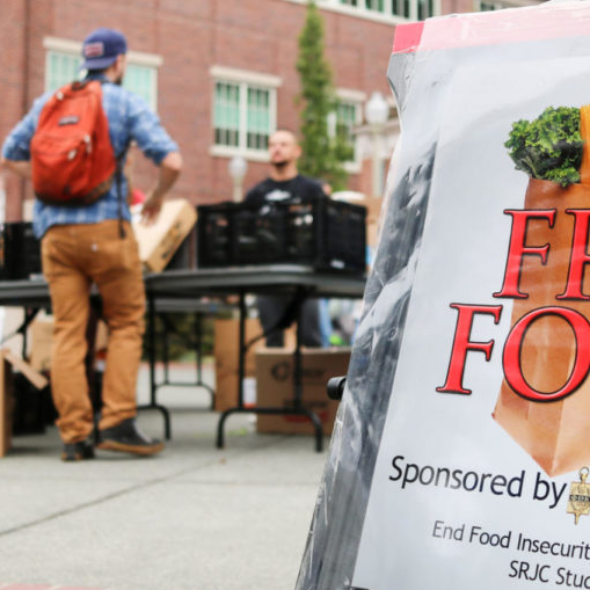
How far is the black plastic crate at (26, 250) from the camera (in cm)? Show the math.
Endpoints: (21, 221), (24, 279)
Actual span ~ 38.6 cm
Span in pixels = sqrt((24 - 21)**2 + (279 - 221)**2) = 58 px
Focal length ~ 1050 px
Distance = focal length * actual span / span in pixels = 1050 * 38.6 / 58 = 698.8 cm
